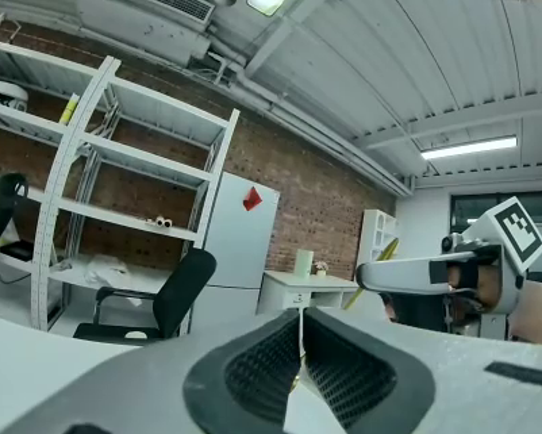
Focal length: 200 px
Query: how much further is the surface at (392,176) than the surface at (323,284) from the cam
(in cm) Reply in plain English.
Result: The distance from the camera to the surface at (392,176) minus the distance to the surface at (323,284) comes out to 89 cm.
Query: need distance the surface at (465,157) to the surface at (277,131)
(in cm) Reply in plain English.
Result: Between the surface at (465,157) and the surface at (277,131), the distance is 299 cm.
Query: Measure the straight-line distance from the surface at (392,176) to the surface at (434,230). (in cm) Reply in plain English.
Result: The segment joining the surface at (392,176) and the surface at (434,230) has a length of 140 cm.
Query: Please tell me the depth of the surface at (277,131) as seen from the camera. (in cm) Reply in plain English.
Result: The camera sees the surface at (277,131) at a depth of 243 cm.
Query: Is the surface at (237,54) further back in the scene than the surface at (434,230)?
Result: no
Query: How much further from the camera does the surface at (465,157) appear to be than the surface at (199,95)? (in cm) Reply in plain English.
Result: From the viewpoint, the surface at (465,157) is farther than the surface at (199,95) by approximately 38 cm.
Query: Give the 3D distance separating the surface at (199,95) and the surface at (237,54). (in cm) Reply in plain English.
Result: The surface at (199,95) and the surface at (237,54) sit about 58 cm from each other.
